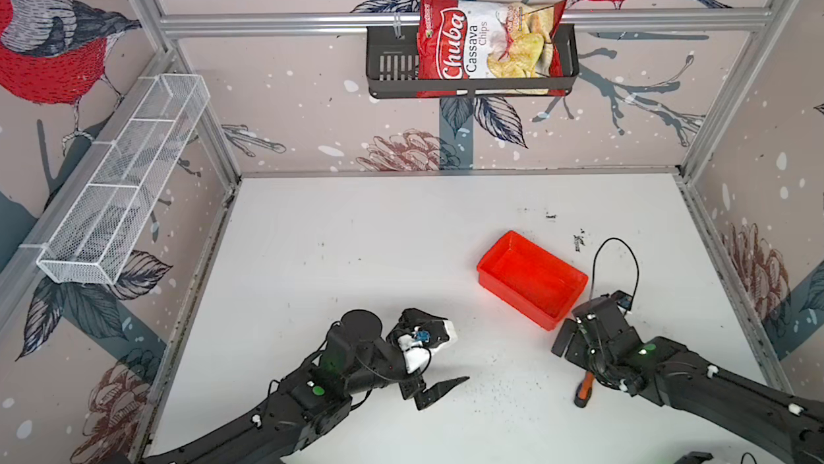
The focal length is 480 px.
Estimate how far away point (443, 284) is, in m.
1.026
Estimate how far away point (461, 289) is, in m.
1.016
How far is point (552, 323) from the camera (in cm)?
92.1
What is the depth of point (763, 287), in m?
1.004
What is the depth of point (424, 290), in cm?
101.5
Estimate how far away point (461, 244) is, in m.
1.098
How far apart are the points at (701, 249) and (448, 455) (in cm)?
72.1
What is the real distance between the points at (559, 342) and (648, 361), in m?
0.212
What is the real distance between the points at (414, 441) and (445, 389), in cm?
20.1
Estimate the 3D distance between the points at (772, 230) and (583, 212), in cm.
37.7
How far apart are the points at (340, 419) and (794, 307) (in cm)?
86.5
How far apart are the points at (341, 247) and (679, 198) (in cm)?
82.6
